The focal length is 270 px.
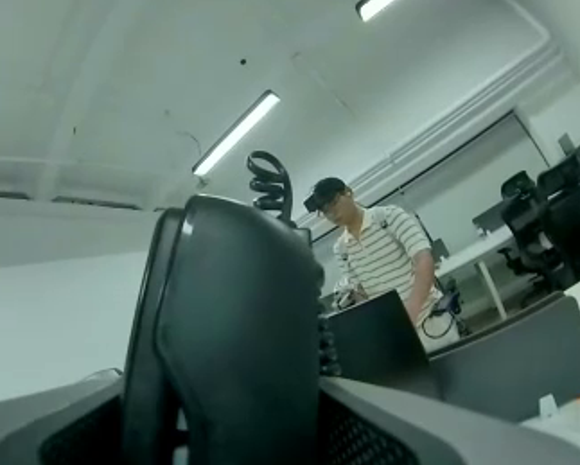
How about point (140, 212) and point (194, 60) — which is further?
point (140, 212)

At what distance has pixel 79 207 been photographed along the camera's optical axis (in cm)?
260.7

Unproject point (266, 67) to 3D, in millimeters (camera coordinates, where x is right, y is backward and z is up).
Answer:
(-182, -2724, 1787)

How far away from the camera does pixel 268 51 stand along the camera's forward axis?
253.9 cm

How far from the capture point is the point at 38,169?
2085 mm

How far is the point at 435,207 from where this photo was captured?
339.1 cm

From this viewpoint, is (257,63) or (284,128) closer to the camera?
(257,63)

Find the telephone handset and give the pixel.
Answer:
(223, 320)

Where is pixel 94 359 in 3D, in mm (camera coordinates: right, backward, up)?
(-1659, -1796, -1126)

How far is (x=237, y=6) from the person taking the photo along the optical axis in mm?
1928

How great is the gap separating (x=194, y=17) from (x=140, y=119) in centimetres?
116.4

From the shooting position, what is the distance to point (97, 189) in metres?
2.877

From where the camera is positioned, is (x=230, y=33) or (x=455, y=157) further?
(x=455, y=157)

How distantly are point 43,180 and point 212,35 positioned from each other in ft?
7.393

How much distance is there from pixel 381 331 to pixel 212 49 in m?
2.662

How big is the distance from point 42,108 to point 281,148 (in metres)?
2.976

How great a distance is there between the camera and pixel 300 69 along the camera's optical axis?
287.3 cm

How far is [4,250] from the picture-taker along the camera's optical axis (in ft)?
5.397
